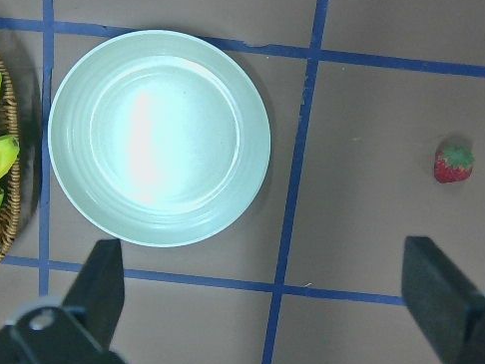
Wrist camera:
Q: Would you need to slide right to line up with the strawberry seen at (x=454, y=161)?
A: yes
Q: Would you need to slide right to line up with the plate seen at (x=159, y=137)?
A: no
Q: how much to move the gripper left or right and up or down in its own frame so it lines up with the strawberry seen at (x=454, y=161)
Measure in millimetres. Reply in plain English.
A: To line the gripper up with the strawberry seen at (x=454, y=161) in its own frame, it should move 182 mm to the right and 36 mm down.
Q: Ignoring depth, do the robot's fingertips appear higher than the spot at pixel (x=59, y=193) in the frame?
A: No.
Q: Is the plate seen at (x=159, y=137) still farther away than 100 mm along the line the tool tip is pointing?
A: yes
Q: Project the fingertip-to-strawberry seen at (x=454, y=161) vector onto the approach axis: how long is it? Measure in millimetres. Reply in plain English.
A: The strawberry seen at (x=454, y=161) lies ahead of the gripper tips, along the gripper axis, by 254 mm.
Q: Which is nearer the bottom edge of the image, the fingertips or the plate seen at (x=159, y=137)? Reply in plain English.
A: The fingertips are closer to the bottom edge than the plate seen at (x=159, y=137).
